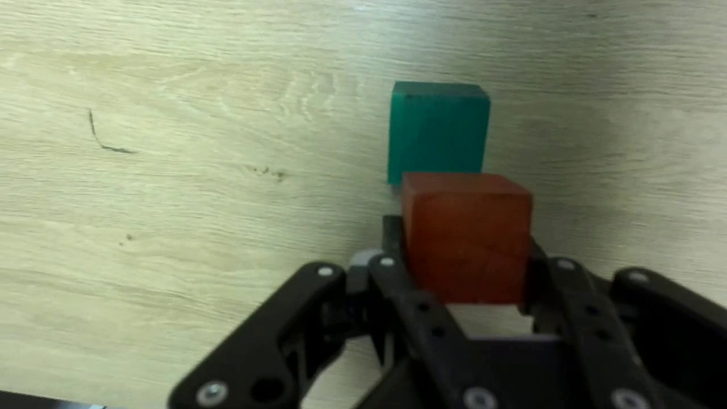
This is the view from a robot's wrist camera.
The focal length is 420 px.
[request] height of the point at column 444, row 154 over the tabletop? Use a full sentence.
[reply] Relative to the tabletop, the height of the point at column 444, row 154 is 5.4 cm.
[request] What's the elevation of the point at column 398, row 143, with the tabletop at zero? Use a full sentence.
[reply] Measured up from the tabletop, the point at column 398, row 143 is at 5.3 cm.
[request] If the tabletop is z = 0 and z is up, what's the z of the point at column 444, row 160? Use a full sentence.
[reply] Relative to the tabletop, the height of the point at column 444, row 160 is 5.4 cm.
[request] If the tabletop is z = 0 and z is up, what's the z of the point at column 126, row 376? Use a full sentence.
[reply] The point at column 126, row 376 is 0.0 cm above the tabletop.
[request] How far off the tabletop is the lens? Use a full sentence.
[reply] The camera is 26.5 cm above the tabletop.
